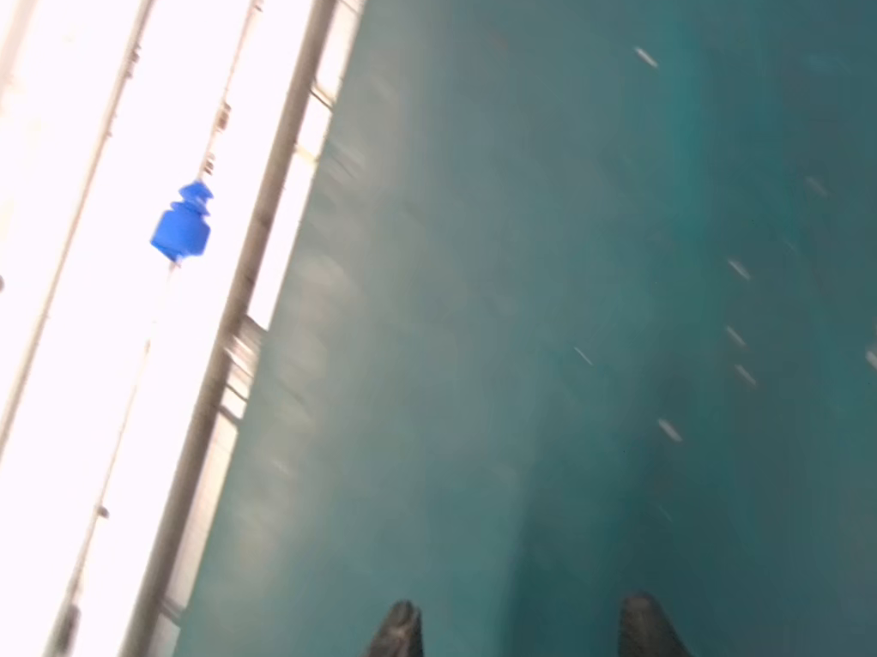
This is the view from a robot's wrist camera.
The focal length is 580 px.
[request] right of the claw: the loose stopper at column 184, row 225? Return a boolean.
[reply] false
[request] How much lateral travel brings the tool tip in line with the metal rail at column 39, row 364, in mm? Use signs: + is right.
[reply] -133
[request] what is distance of the metal rail at column 39, row 364 to the camera
(in mm)
[reply] 162
[request] if the hand moves 50 mm straight ahead, does it still fall short of the loose stopper at column 184, row 225
Return a boolean.
[reply] true
[request] For the gripper to line up with the metal rail at column 39, row 364, what vertical move in the gripper frame is needed, in mm? Use signs: + is up.
[reply] +3
